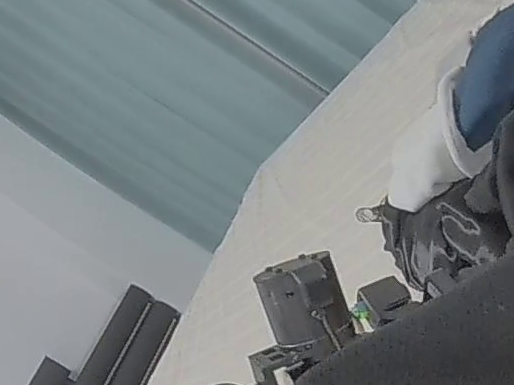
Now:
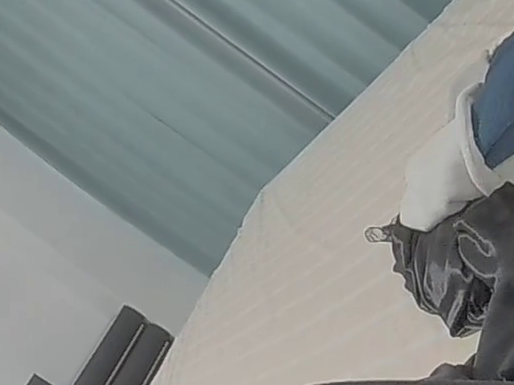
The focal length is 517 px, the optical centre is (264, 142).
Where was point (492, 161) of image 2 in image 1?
[473, 144]
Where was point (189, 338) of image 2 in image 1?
[195, 315]
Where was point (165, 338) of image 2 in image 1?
[172, 315]
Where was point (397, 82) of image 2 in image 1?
[388, 58]
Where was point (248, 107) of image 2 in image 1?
[244, 85]
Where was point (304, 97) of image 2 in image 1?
[299, 73]
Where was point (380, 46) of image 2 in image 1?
[372, 20]
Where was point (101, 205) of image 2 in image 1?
[103, 187]
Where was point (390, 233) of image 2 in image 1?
[380, 213]
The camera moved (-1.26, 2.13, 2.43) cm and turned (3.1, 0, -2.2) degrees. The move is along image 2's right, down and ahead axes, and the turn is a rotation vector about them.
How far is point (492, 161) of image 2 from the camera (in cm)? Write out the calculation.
In image 1: (473, 144)
Lens distortion: too large to triangulate
Depth by eye ≈ 53.6 cm
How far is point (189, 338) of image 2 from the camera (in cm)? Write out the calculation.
In image 1: (195, 315)
Lens distortion: too large to triangulate
Depth by eye ≈ 150.3 cm
